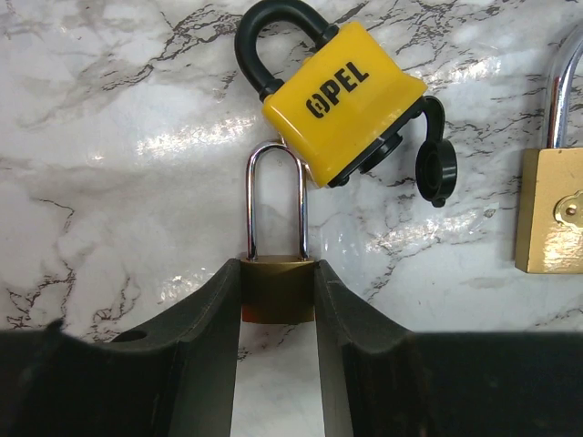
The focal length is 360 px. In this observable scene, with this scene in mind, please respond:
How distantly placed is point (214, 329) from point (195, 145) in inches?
3.11

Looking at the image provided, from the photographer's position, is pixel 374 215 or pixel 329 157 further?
pixel 374 215

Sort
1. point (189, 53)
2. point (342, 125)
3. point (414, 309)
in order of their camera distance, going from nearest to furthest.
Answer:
point (342, 125) → point (189, 53) → point (414, 309)

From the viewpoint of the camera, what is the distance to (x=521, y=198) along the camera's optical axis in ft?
0.481

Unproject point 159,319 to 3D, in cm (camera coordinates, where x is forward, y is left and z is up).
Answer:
(8.6, 3.2, -2.3)

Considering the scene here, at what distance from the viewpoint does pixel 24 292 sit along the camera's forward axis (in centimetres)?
15.3

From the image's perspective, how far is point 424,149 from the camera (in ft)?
0.438

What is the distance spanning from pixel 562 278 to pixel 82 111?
8.47 inches

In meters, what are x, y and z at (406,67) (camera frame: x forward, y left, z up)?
(0.138, -0.044, 0.060)

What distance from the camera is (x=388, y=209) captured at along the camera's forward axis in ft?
0.490

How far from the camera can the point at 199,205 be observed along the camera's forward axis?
14.7 cm

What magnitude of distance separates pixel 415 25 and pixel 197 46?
0.084 m

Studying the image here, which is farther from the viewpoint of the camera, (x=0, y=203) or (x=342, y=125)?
(x=0, y=203)

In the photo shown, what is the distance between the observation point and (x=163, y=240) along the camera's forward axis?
0.150m

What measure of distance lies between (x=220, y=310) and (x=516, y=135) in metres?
0.134

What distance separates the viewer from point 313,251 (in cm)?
15.2

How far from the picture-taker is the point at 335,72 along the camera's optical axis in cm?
11.3
